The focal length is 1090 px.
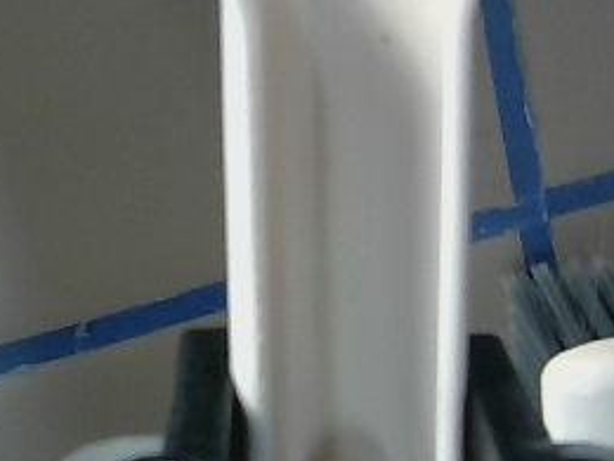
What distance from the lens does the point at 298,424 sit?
14.5 centimetres

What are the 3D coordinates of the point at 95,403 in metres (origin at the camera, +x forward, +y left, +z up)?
(0.320, 0.061, -0.050)

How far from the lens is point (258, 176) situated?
0.14 meters

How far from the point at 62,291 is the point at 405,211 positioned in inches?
7.34

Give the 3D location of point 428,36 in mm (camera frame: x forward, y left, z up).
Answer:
(138, -15, 25)

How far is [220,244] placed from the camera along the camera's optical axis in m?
0.31

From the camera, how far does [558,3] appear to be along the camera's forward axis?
1.017ft

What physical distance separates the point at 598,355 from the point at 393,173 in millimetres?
164

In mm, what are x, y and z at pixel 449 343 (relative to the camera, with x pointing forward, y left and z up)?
(140, -18, -14)

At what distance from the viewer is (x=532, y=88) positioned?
316mm

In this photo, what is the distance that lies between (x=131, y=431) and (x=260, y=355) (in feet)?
0.64

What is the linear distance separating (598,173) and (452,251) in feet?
0.65

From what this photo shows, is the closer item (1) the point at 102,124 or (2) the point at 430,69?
(2) the point at 430,69

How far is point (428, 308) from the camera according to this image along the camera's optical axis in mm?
142

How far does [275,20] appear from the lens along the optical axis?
0.14 metres

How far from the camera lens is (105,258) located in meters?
0.31

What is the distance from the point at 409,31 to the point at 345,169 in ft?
0.06

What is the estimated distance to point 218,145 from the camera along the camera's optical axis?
0.996 ft

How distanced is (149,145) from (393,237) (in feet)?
0.56
